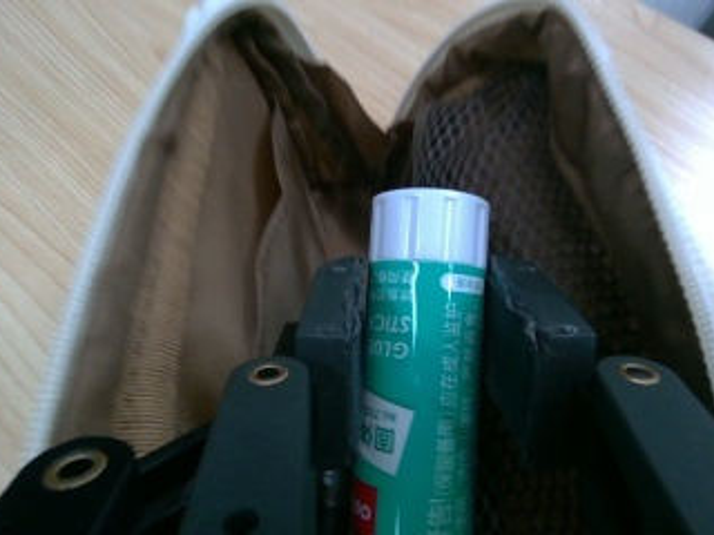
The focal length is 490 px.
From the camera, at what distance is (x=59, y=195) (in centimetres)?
20.5

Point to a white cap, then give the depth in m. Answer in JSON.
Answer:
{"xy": [429, 226], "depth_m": 0.089}

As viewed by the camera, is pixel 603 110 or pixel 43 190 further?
pixel 43 190

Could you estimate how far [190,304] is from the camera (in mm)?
85

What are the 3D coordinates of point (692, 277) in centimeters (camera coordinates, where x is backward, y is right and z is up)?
(-6.6, 4.8, -0.1)

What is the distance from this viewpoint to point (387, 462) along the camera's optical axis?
0.085 metres

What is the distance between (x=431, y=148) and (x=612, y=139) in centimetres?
6.3

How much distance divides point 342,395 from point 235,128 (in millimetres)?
70

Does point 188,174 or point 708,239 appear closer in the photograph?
point 188,174

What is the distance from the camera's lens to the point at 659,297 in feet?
0.240

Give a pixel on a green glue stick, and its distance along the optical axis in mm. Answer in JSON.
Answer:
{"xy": [420, 368], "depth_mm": 85}

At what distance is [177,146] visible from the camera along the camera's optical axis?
0.288 ft

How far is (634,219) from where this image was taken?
0.252 feet

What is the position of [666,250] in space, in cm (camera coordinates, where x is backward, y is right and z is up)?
(-7.0, 4.6, 0.2)

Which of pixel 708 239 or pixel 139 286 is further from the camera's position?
pixel 708 239

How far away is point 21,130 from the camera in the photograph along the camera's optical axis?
0.725 feet

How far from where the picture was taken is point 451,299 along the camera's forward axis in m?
0.087

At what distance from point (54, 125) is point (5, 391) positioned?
0.393 ft
